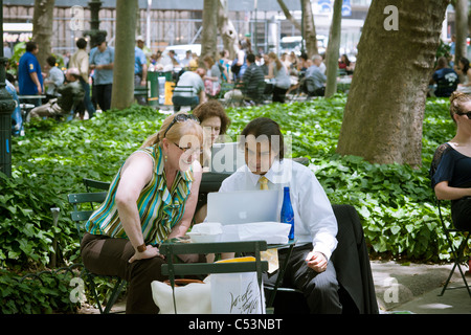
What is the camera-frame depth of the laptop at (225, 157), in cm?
601.6
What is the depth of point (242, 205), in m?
4.051
